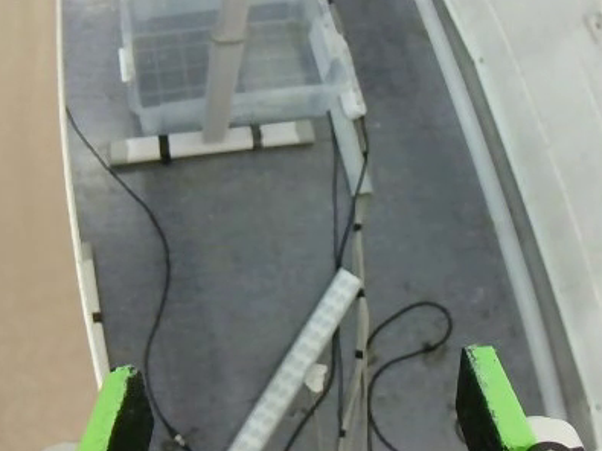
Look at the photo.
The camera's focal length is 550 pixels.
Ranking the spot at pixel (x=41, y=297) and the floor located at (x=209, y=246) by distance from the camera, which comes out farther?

The floor located at (x=209, y=246).

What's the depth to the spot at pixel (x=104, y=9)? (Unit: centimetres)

142 centimeters.

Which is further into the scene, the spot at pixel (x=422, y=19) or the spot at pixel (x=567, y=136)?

The spot at pixel (x=422, y=19).

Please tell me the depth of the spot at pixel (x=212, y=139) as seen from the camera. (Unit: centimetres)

130 centimeters.

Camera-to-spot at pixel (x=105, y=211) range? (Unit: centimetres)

124 centimeters.

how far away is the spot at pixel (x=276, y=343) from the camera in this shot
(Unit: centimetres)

121 centimeters.

